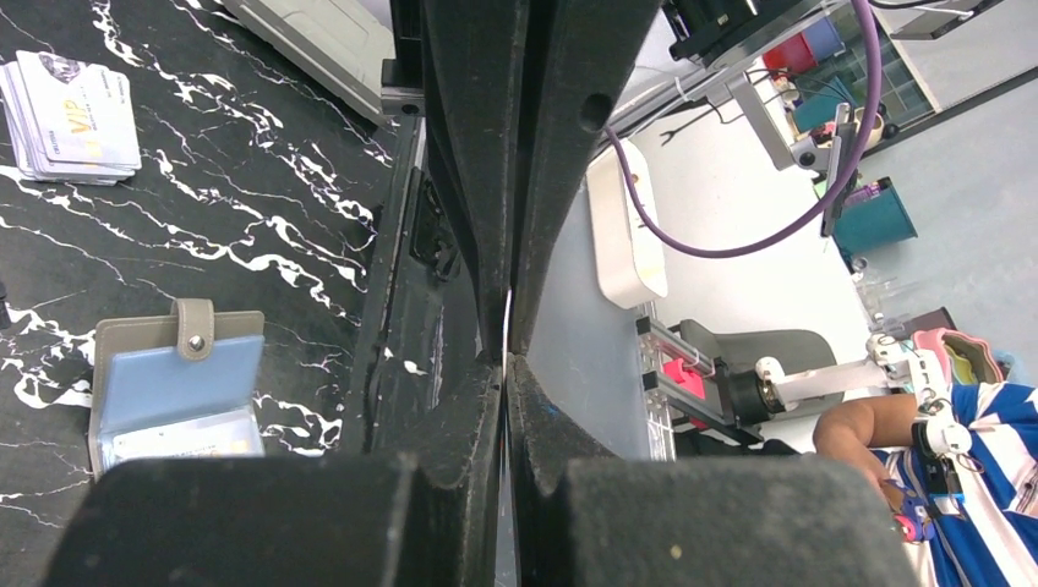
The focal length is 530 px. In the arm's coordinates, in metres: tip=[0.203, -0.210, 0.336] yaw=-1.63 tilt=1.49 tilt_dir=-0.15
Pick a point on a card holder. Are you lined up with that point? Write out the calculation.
Card holder: pixel (178, 360)
Going straight down, the gripper lands at: (133, 511)
Gap right in the image: about -0.017 m (measured parallel to the ground, though from here the point appears right of the landing spot)
Gap up in the image: about 0.083 m
Image right, in the arm's axes = (cos(yaw), sin(yaw)) = (cos(-1.63), sin(-1.63)) = (-0.059, -0.998)
Image up, in the arm's axes = (-sin(yaw), cos(yaw)) = (0.998, -0.059)
Move = gap right * image right + gap up * image up = -0.017 * (-0.059, -0.998) + 0.083 * (0.998, -0.059) = (0.084, 0.012) m
Goal = tip + move = (0.203, -0.210) + (0.084, 0.012) = (0.287, -0.198) m
Distance to move = sqrt(0.084^2 + 0.012^2) = 0.085 m
Lined up (within 0.02 m)? 0.085 >= 0.02, so no
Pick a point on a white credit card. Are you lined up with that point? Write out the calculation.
White credit card: pixel (74, 110)
Going straight down, the gripper lands at: (133, 511)
Gap right in the image: about -0.131 m
Gap up in the image: about 0.253 m
Image right, in the arm's axes = (cos(yaw), sin(yaw)) = (cos(-1.63), sin(-1.63)) = (-0.059, -0.998)
Image up, in the arm's axes = (-sin(yaw), cos(yaw)) = (0.998, -0.059)
Move = gap right * image right + gap up * image up = -0.131 * (-0.059, -0.998) + 0.253 * (0.998, -0.059) = (0.260, 0.116) m
Goal = tip + move = (0.203, -0.210) + (0.260, 0.116) = (0.463, -0.094) m
Distance to move = sqrt(0.260^2 + 0.116^2) = 0.285 m
Lined up (within 0.02 m)? 0.285 >= 0.02, so no
